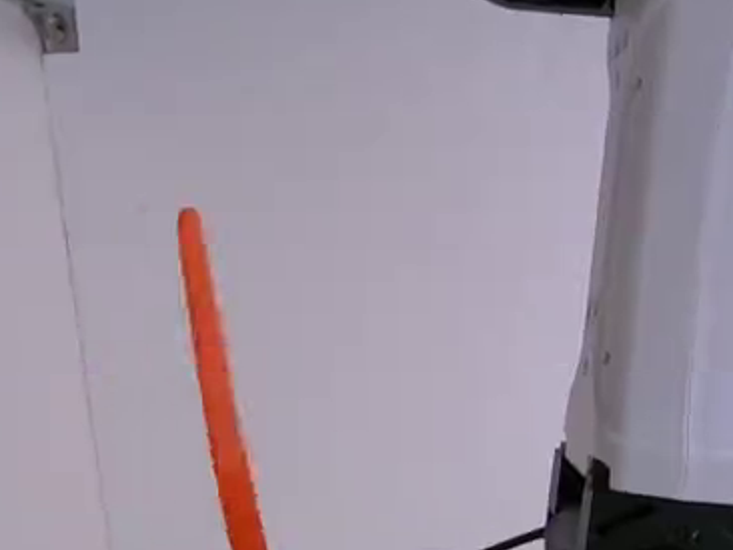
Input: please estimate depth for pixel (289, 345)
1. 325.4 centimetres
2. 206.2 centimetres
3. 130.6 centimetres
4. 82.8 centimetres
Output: 4.
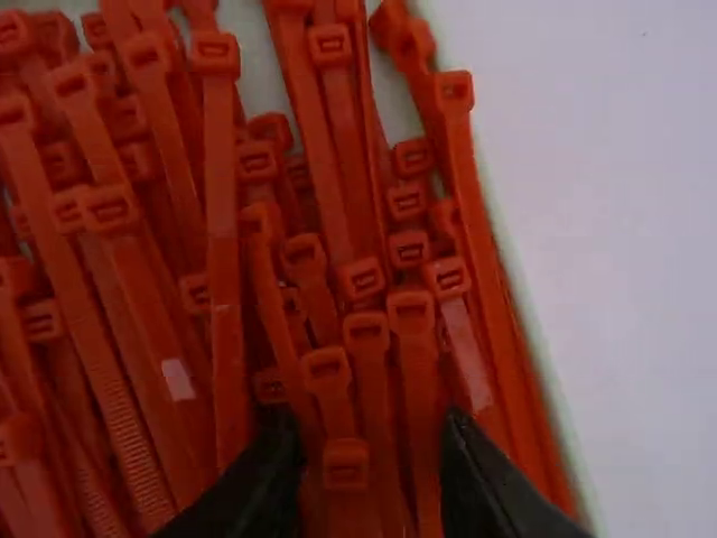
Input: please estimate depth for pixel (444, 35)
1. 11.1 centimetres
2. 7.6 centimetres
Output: 1.
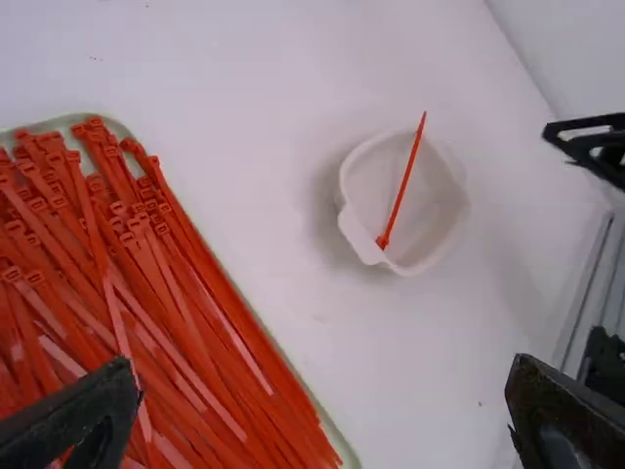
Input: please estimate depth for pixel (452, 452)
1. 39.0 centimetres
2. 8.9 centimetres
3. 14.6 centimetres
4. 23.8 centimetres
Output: 1.
